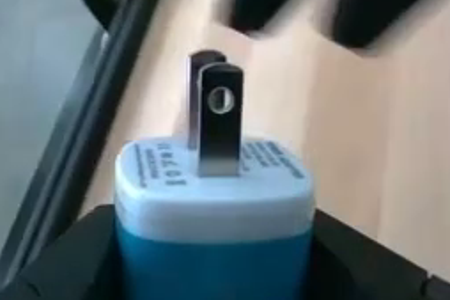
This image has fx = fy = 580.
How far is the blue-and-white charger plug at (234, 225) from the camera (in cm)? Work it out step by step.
Actual size ≈ 2.7 cm
Endpoints: (117, 233), (312, 221)
Size in pixels = √((312 - 117)² + (233 - 221)²) = 195 px
Distance from the camera = focal length × actual size / size in pixels = 580 × 2.7 / 195 = 8.0 cm
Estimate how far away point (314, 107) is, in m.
0.312
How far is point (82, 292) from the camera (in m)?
0.070
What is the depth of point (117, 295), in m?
0.087
